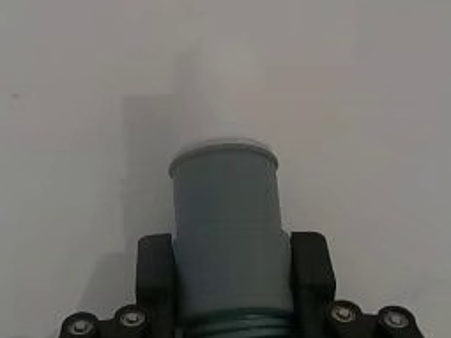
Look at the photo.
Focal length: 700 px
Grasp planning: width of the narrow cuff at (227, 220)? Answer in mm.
24 mm
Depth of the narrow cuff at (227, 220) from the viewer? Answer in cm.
15.3 cm
